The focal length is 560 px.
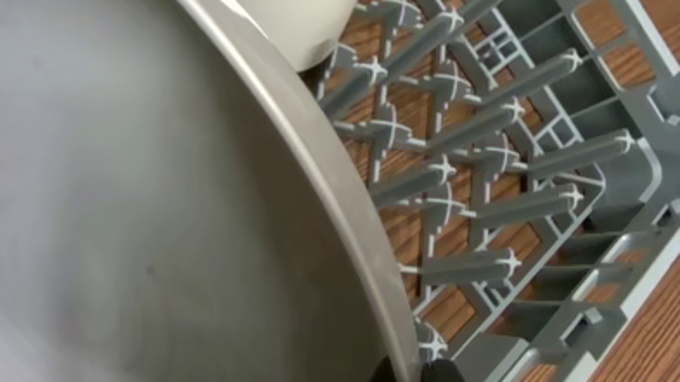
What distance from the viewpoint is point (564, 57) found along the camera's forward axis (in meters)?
0.278

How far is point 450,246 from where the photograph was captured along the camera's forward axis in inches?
13.06

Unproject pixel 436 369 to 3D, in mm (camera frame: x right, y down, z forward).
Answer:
(15, 27, 86)

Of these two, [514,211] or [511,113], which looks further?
[514,211]

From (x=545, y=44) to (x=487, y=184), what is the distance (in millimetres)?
102

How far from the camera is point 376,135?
306 millimetres

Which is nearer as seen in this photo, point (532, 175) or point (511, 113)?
point (511, 113)

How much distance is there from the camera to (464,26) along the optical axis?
324 millimetres

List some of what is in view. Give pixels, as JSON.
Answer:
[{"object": "grey round plate", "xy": [94, 220]}, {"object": "dishwasher rack", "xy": [603, 170]}]

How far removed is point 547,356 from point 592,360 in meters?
0.027

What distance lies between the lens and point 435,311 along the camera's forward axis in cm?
32.0

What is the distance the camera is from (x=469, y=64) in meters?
0.353

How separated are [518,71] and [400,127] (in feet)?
0.389

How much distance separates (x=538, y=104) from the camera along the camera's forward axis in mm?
372

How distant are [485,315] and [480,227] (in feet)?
0.169

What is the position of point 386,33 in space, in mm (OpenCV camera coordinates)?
(28, -92, 326)

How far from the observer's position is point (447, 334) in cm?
32.0

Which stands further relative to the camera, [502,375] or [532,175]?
[532,175]
